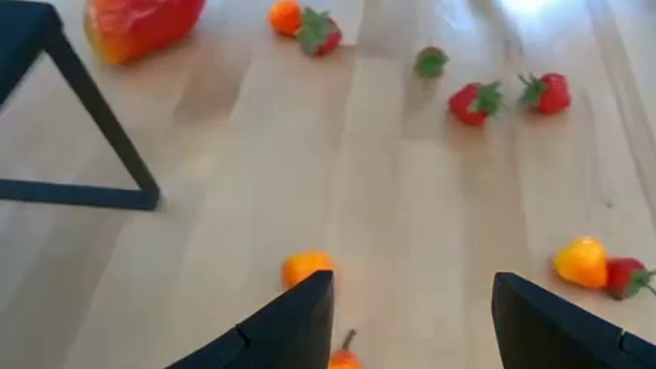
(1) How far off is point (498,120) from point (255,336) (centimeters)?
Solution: 35.5 centimetres
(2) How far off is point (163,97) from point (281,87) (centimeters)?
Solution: 10.0 centimetres
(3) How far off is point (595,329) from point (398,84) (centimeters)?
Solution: 35.8 centimetres
